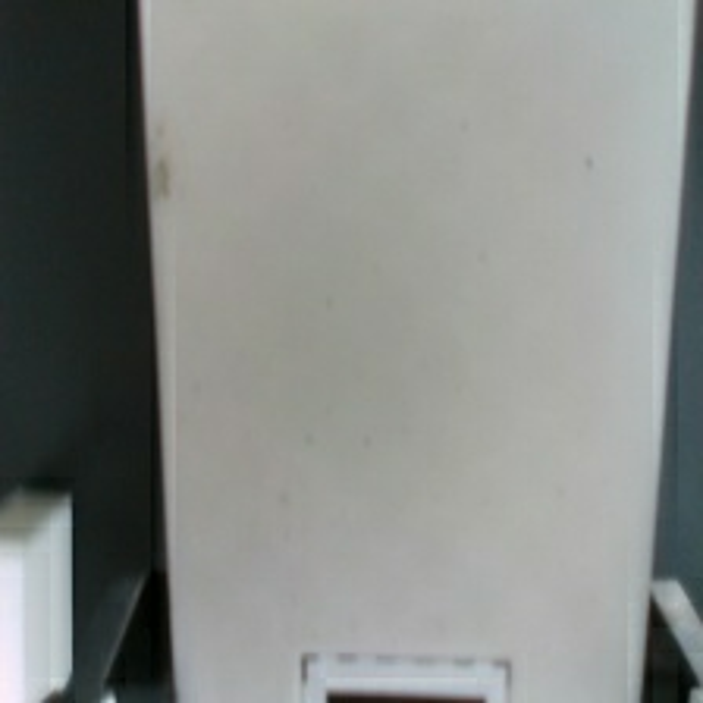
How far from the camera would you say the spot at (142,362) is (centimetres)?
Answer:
It's about 18.7 centimetres away.
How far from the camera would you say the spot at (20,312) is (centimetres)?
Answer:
It's about 18.3 centimetres away.
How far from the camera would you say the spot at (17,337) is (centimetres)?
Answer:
It's about 18.4 centimetres away.
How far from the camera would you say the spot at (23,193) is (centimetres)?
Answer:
It's about 18.0 centimetres away.
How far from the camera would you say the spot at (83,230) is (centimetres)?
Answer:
It's about 18.2 centimetres away.
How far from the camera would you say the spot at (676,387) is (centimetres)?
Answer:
It's about 19.3 centimetres away.
